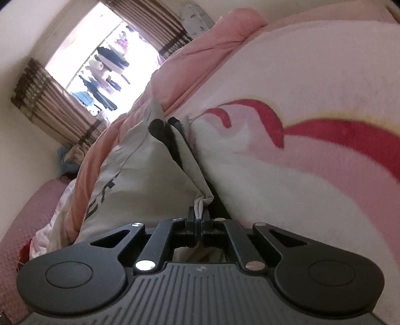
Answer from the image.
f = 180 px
Taking depth into account, the point at (97, 99) and the point at (104, 107) are 0.21 metres apart.
Taking depth into account, the point at (254, 161) and the point at (44, 157) are 3.05 metres apart.
Taking depth into account, the point at (144, 56) and the point at (71, 178) are 2.18 metres apart.
